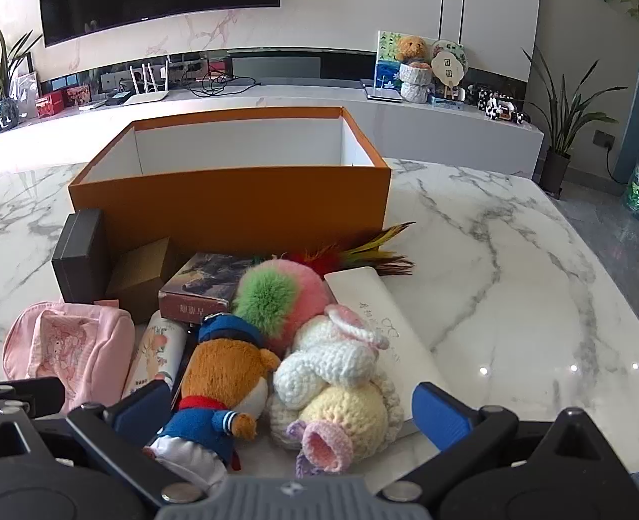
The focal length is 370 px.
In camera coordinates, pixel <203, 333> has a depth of 25.3 cm.
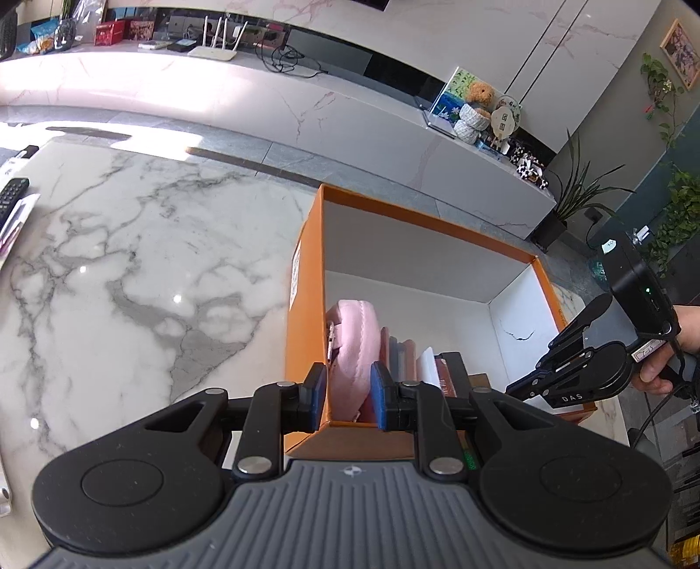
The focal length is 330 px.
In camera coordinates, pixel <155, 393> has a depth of 23.4 cm.
